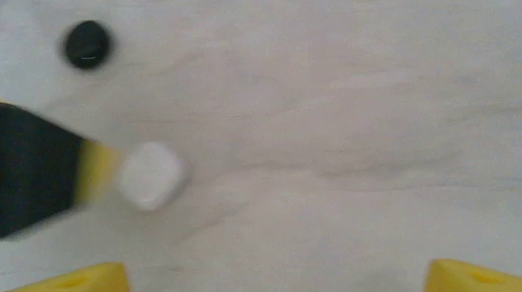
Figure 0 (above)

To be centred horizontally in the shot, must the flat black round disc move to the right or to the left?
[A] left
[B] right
B
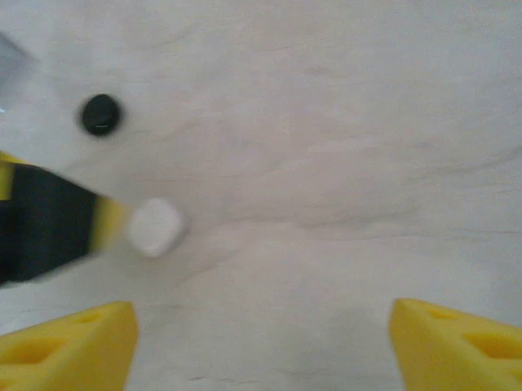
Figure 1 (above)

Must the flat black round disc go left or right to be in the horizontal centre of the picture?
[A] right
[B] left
A
